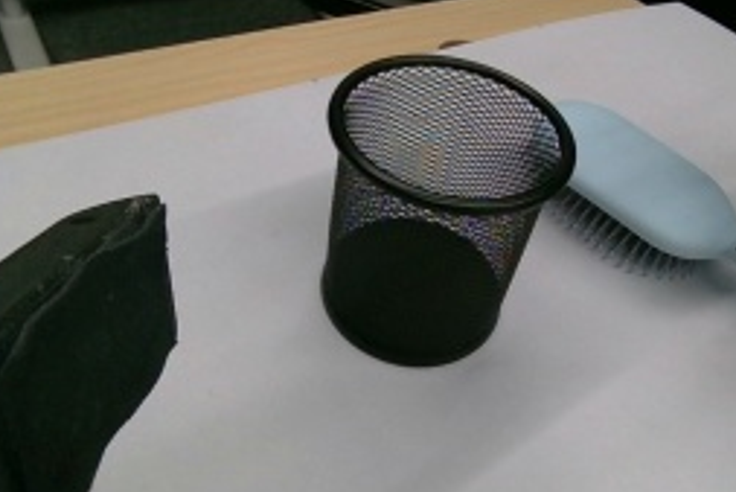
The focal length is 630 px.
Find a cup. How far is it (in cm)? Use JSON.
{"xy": [452, 138], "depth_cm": 27.9}
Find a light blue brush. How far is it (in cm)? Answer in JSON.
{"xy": [641, 202], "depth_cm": 31.0}
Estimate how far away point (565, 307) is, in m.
0.30
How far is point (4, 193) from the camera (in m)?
0.29
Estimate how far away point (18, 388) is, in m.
0.06
